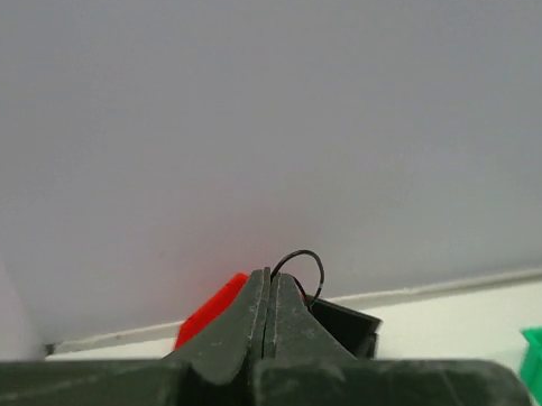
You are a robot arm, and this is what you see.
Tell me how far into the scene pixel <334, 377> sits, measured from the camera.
It's about 3.2 centimeters away.
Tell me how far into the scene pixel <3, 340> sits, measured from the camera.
It's about 59.3 centimeters away.
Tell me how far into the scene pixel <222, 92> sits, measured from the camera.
It's about 58.6 centimeters away.
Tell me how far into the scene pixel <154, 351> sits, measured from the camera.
It's about 67.0 centimeters away.
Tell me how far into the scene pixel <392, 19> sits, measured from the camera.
It's about 57.7 centimeters away.
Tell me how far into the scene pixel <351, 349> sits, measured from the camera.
It's about 60.9 centimeters away.
